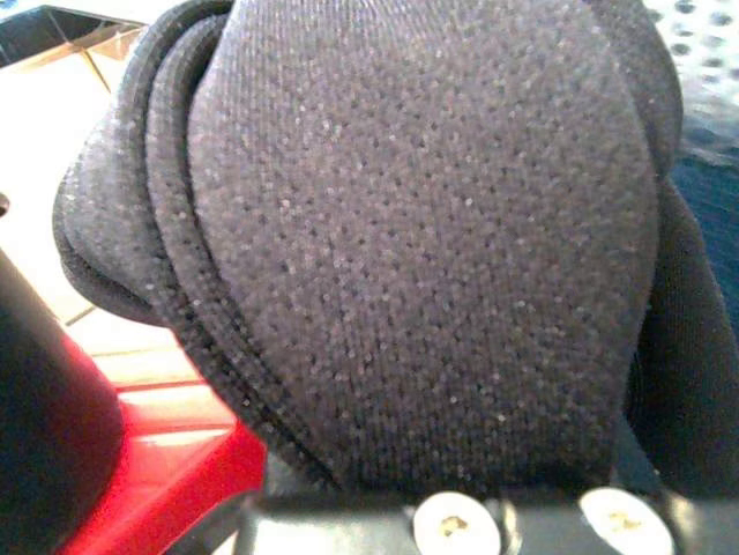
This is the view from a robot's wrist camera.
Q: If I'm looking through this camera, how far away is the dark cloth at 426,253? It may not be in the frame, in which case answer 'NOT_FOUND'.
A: 5.6 centimetres
